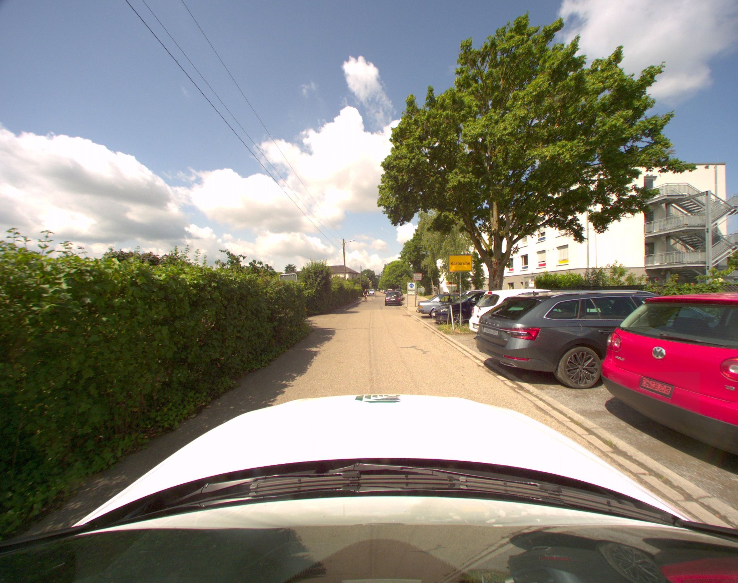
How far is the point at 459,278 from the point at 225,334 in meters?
23.6

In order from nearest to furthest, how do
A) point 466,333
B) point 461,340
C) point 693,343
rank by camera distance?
point 693,343
point 461,340
point 466,333

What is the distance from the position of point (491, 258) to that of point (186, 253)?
9584 millimetres

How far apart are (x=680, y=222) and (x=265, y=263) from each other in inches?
1348

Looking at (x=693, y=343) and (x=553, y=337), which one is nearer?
(x=693, y=343)

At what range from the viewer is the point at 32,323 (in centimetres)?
202

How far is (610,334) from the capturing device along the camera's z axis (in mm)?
3218

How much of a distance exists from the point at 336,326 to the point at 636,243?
28.2 m

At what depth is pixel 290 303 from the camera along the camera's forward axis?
7.94m

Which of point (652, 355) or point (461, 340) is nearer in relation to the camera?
point (652, 355)

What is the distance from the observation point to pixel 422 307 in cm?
1547

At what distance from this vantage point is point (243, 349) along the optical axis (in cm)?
516

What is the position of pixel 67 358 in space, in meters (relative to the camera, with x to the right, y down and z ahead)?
(-2.58, 0.57, 2.32)

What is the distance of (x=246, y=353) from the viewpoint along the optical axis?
5.24m

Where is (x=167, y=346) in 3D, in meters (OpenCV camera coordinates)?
(-2.51, 0.68, 3.36)

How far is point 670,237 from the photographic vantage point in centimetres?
2362

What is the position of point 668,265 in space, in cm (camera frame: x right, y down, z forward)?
(2392, -195, 2242)

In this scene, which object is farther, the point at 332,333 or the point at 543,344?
the point at 332,333

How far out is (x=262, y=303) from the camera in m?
6.01

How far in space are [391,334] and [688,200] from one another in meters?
29.9

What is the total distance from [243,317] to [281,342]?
247 cm

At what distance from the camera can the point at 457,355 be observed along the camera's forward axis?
6514 millimetres

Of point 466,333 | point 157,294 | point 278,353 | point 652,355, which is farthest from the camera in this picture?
point 466,333
